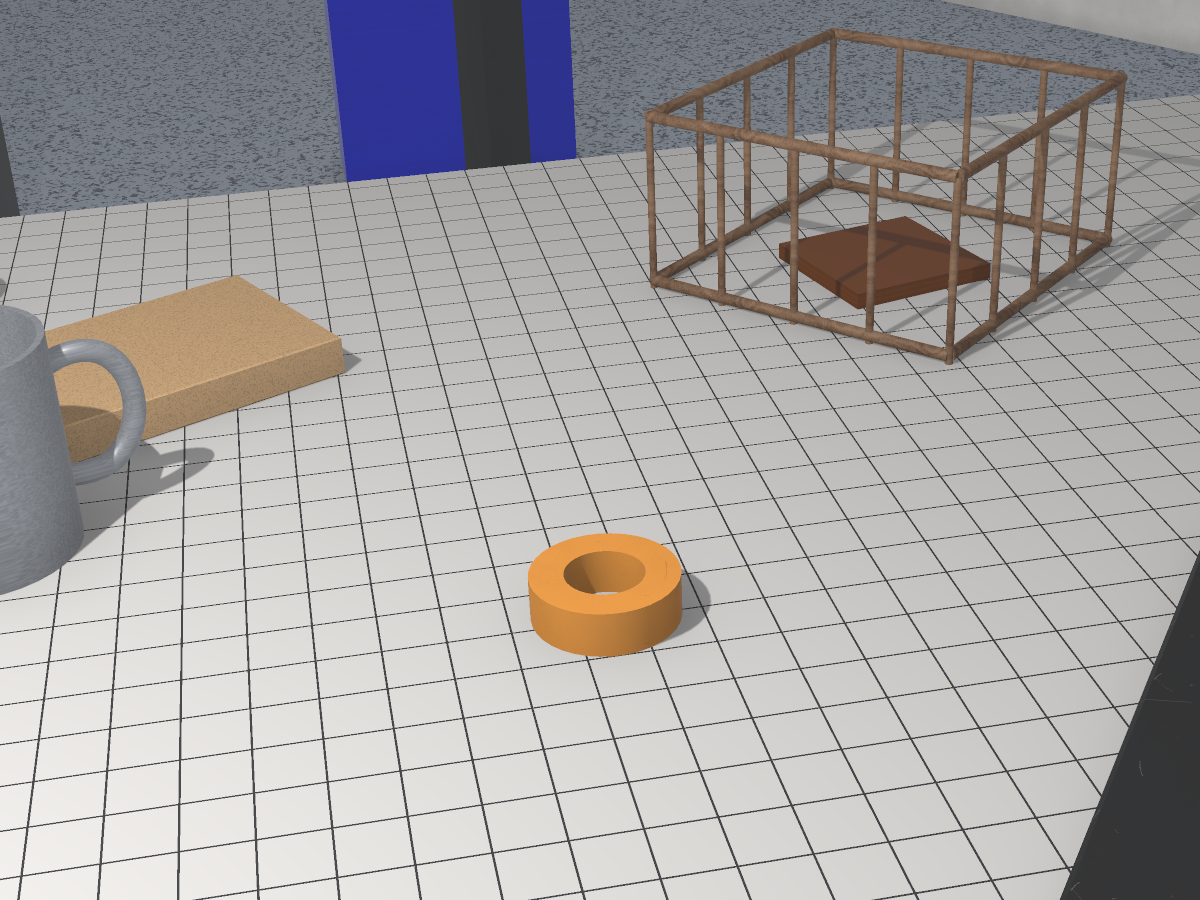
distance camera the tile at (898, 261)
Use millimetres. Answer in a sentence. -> Looking through the camera, the tile at (898, 261) is about 1008 mm away.
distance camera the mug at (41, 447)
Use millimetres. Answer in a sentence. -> Looking through the camera, the mug at (41, 447) is about 750 mm away.
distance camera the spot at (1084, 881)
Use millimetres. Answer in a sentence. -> Looking through the camera, the spot at (1084, 881) is about 561 mm away.
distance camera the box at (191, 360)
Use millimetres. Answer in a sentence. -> Looking through the camera, the box at (191, 360) is about 904 mm away.
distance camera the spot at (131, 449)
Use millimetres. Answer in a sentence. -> Looking through the camera, the spot at (131, 449) is about 801 mm away.
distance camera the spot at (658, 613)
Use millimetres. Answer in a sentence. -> Looking through the camera, the spot at (658, 613) is about 699 mm away.
